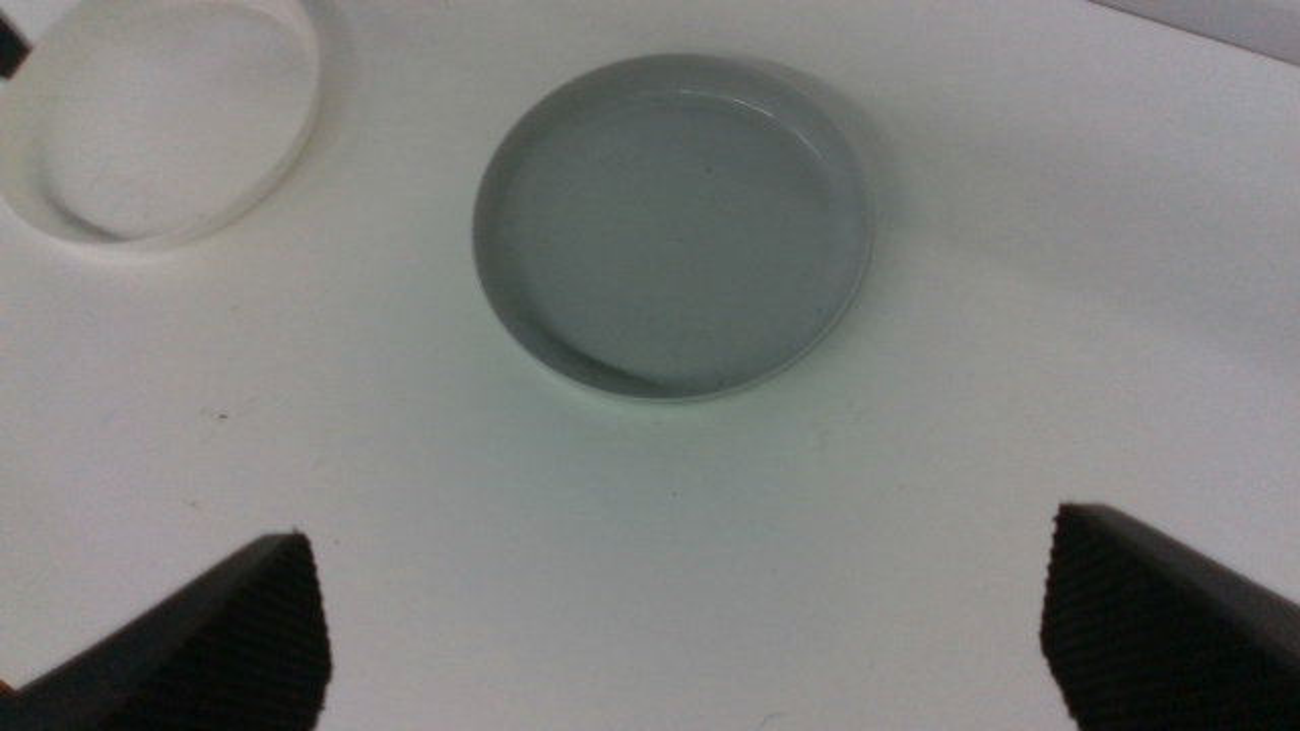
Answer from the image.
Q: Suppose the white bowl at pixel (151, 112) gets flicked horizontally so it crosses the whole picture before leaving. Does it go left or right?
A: right
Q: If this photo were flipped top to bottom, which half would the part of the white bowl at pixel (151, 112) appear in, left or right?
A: left
